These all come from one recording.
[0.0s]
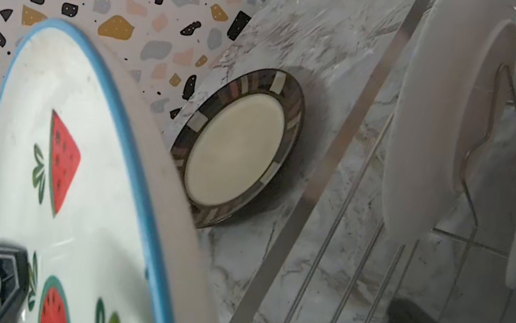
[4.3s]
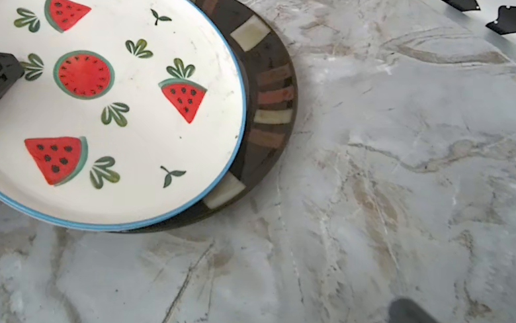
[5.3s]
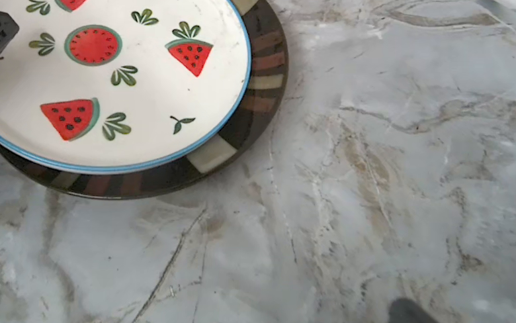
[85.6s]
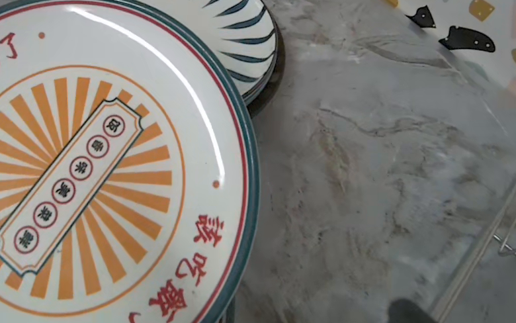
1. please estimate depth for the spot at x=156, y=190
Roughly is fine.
About 214 millimeters
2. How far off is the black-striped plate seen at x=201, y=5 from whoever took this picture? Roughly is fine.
About 409 millimeters
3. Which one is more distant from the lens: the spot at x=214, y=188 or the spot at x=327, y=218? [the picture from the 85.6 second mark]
The spot at x=327, y=218
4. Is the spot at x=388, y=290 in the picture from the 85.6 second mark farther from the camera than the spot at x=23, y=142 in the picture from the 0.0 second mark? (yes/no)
Yes
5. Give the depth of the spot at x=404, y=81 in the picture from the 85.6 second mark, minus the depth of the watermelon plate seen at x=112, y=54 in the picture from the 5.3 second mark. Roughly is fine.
156 millimeters
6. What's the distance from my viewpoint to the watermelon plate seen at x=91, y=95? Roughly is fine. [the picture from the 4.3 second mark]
About 285 millimeters
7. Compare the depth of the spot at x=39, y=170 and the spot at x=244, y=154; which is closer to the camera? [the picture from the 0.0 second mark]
The spot at x=39, y=170
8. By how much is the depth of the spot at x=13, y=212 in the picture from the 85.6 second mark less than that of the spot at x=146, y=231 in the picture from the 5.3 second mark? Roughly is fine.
72 millimeters
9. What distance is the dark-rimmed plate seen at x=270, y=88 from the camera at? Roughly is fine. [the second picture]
About 330 millimeters
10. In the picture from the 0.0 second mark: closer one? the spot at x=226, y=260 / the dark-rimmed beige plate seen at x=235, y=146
The spot at x=226, y=260
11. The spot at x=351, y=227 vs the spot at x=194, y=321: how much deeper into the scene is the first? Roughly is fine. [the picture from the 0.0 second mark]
About 361 millimeters
